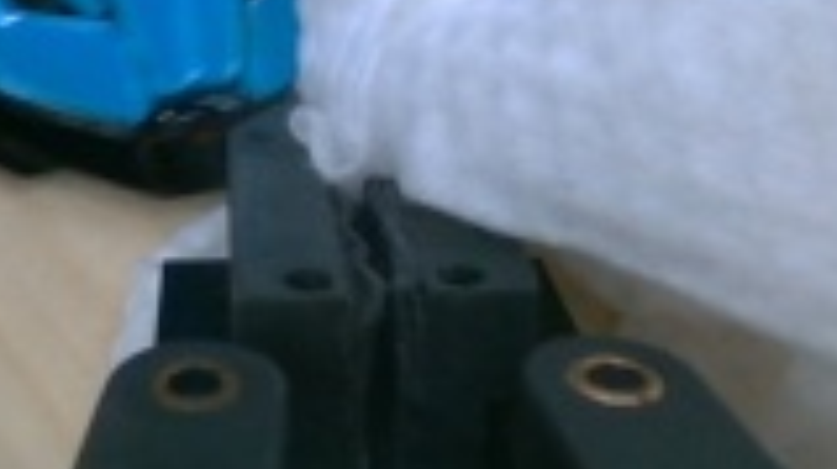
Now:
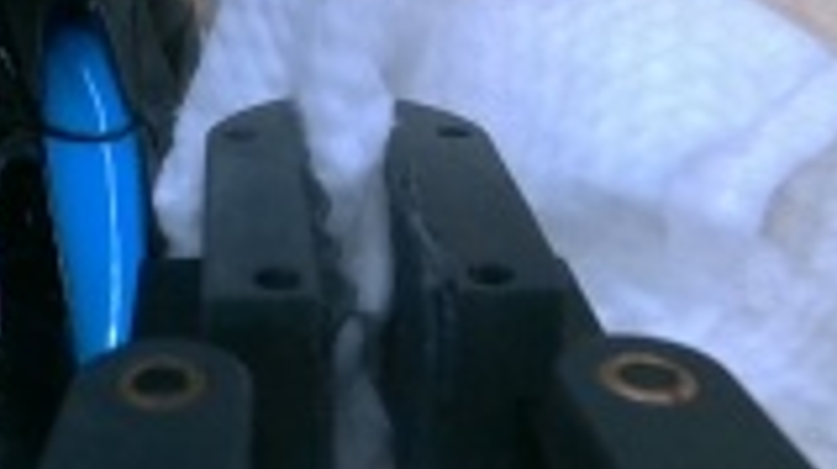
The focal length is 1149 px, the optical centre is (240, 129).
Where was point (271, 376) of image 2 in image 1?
on the gripper
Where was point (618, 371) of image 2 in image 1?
on the gripper
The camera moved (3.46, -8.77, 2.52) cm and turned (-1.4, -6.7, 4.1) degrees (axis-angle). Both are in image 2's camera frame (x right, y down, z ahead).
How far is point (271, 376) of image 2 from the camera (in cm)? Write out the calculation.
Match in image 1: it moves with the camera, so can't triangulate
Estimated depth ≈ 7.2 cm
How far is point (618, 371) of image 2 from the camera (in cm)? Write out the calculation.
Match in image 1: it moves with the camera, so can't triangulate
Estimated depth ≈ 6.7 cm
